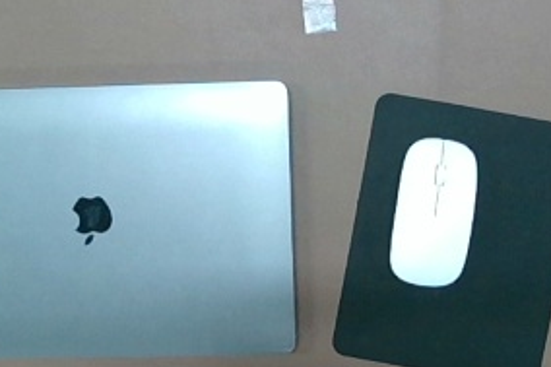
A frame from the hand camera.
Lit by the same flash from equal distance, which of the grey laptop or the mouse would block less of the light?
The mouse
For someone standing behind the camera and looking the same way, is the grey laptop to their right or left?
Left
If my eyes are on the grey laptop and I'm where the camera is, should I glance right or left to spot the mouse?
Right
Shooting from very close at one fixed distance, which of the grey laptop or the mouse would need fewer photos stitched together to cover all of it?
The mouse
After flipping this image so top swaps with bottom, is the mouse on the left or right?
Right
